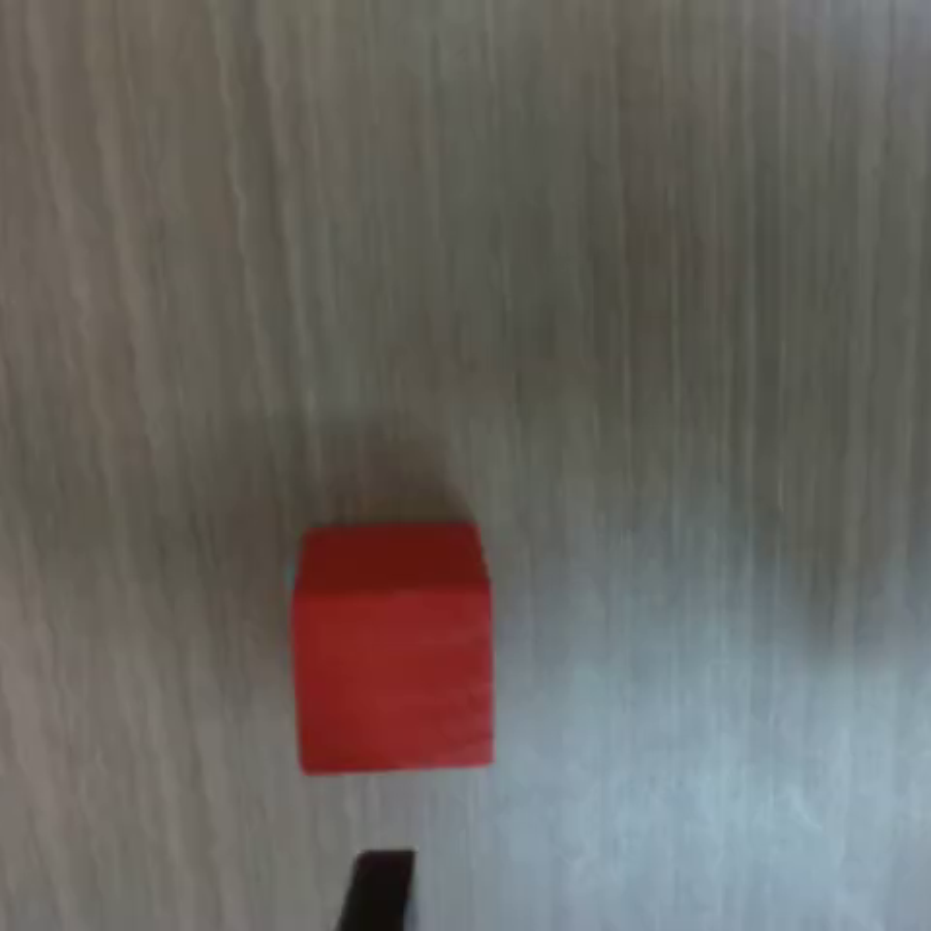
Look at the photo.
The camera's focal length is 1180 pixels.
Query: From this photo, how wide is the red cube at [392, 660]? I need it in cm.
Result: Probably around 2.4 cm.
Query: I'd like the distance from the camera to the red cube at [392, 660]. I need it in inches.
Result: 5.8 in.
